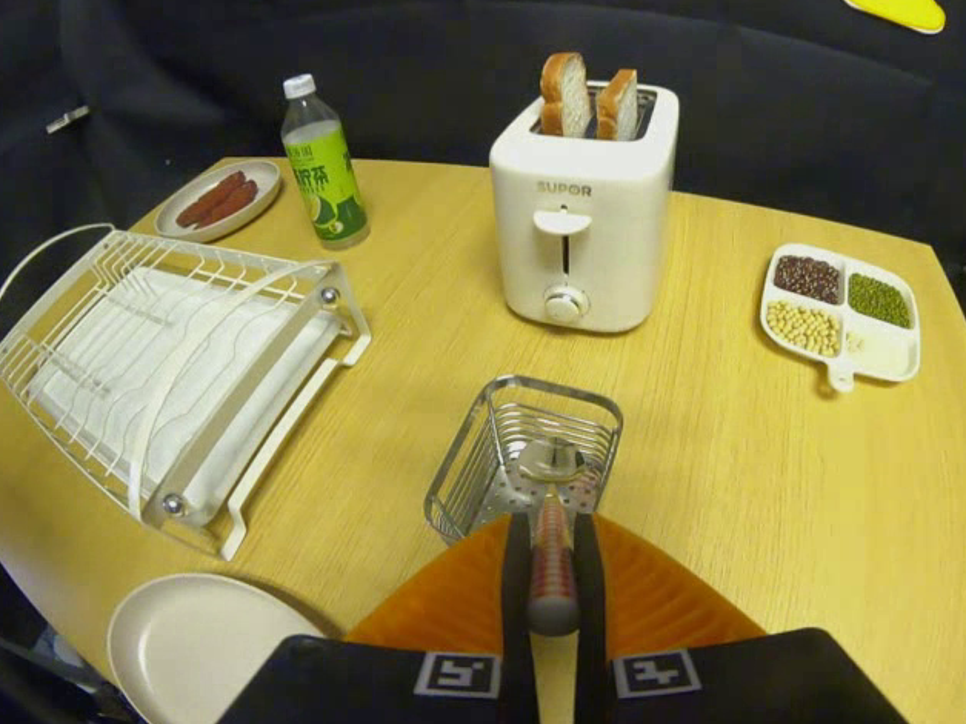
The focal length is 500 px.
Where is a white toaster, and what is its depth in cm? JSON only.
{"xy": [582, 185], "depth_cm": 30.0}
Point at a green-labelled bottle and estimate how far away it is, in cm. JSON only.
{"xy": [316, 136], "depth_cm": 40.0}
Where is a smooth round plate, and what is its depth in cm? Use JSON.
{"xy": [199, 627], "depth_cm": 19.1}
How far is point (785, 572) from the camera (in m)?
0.244
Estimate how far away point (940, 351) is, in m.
0.367
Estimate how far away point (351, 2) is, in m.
0.507
